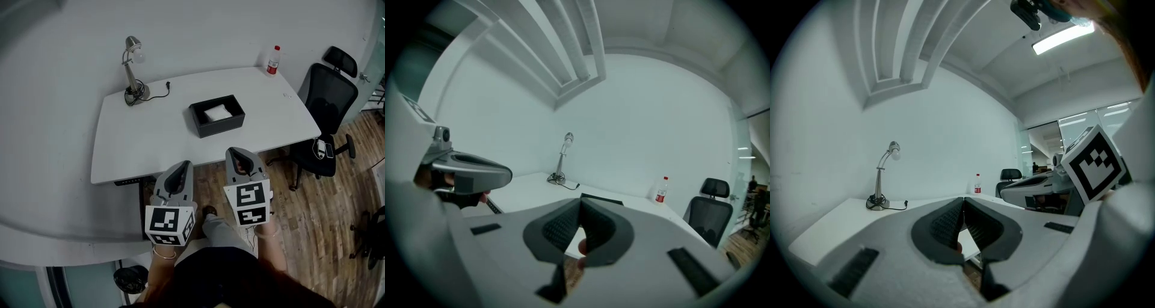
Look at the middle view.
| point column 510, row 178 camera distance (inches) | 4.3 |
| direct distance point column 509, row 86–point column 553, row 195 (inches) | 32.0 |
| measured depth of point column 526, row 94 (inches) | 23.9 |
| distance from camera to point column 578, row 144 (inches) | 33.5 |
